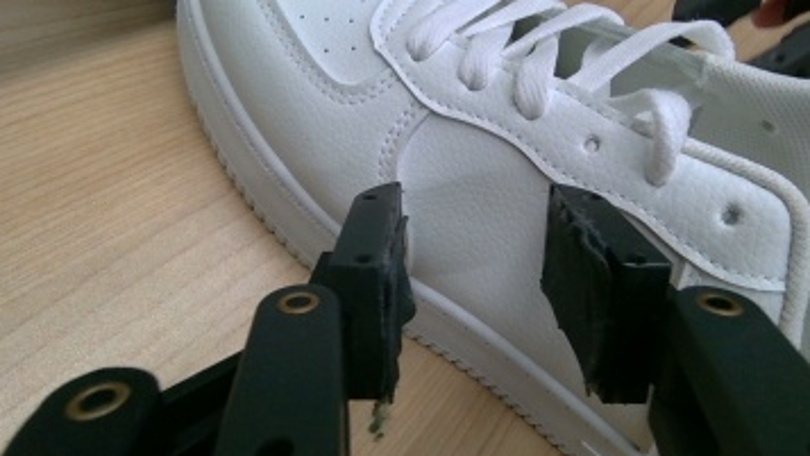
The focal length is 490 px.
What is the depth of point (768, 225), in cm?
9.8
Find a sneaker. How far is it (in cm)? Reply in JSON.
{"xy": [382, 64], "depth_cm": 12.8}
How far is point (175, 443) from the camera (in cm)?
6.2
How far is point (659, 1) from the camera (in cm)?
33.1
